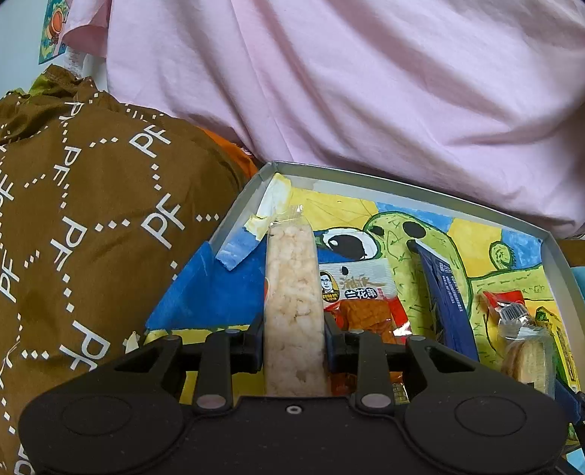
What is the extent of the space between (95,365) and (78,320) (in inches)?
1.10

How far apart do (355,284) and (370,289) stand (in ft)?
0.039

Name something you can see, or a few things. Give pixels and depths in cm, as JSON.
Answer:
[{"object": "dark blue packet", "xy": [445, 294], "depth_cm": 18.7}, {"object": "shallow box", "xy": [404, 186], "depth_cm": 27.6}, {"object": "pink shirt", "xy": [329, 87], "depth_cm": 25.9}]

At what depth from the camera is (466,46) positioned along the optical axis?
0.222 m

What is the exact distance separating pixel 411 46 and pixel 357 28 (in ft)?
0.207

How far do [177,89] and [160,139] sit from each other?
14.9 cm

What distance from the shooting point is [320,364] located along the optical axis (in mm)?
109

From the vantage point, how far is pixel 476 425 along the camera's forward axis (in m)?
0.042

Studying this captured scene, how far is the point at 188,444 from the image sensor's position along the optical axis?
1.70 inches

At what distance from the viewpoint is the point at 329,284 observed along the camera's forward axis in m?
0.192

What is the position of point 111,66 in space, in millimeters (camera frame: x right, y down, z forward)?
(-236, -229, 261)

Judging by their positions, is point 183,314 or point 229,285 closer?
point 183,314

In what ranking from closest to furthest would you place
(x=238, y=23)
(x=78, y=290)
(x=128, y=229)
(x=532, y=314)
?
(x=78, y=290) → (x=128, y=229) → (x=532, y=314) → (x=238, y=23)

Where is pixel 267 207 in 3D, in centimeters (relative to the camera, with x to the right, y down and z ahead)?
(-2.4, -2.9, 27.1)

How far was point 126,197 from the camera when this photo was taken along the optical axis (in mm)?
161

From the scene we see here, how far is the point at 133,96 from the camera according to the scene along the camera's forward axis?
0.285 meters

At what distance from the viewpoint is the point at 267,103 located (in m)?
0.277

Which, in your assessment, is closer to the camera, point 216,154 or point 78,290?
point 78,290
